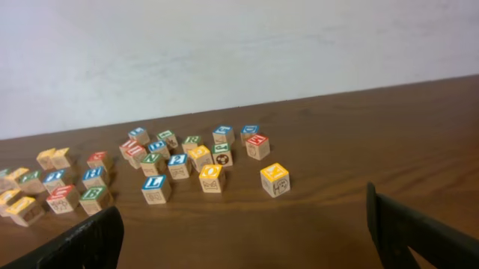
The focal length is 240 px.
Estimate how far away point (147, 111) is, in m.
0.650
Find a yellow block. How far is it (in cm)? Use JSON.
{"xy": [275, 171], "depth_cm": 34.1}
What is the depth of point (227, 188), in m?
0.372
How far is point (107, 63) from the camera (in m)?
0.590
